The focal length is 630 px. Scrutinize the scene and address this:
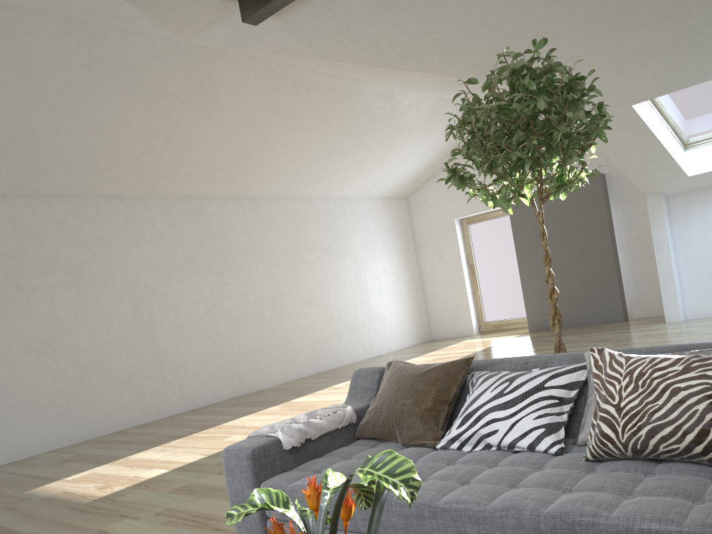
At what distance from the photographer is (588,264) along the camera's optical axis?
374 inches

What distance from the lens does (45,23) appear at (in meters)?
5.43

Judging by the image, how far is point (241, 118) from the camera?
7.67 m

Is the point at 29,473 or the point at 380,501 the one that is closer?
the point at 380,501

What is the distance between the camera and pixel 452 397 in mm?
2532

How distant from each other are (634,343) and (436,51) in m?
3.79

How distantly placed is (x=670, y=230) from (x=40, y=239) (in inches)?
302

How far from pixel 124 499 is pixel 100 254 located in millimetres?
4178

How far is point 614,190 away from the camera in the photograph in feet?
31.0

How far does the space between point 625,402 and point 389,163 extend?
352 inches

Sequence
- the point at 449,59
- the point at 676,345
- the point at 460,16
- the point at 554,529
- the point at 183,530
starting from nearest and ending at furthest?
the point at 554,529 < the point at 676,345 < the point at 183,530 < the point at 460,16 < the point at 449,59

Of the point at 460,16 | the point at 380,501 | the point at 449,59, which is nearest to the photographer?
the point at 380,501

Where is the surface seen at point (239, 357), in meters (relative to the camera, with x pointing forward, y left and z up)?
(8.84, 1.62, -1.26)

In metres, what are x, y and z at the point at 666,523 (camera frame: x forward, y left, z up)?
(1.37, -0.72, -0.59)

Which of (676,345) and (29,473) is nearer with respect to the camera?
(676,345)

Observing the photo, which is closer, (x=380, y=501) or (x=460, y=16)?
(x=380, y=501)

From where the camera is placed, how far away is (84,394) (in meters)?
7.29

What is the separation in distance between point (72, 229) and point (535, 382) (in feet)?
21.8

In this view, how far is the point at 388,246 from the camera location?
11548 mm

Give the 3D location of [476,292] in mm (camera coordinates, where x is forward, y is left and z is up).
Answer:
(11481, -2222, -468)

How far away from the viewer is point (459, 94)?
3003 mm

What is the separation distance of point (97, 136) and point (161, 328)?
2.46 m

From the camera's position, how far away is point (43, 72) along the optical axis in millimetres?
5847
